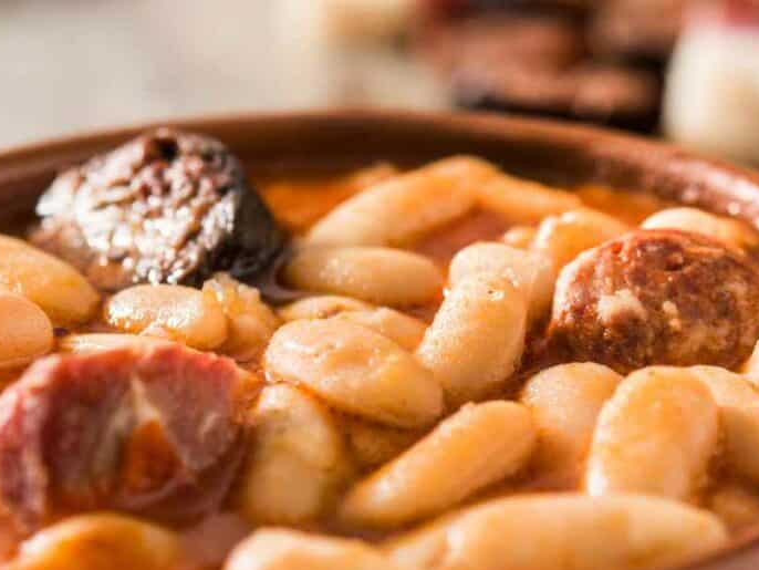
Prompt: depth of the white bean @ (559, 541)
(in cm) No need to be exact.
Response: That's 20 centimeters.

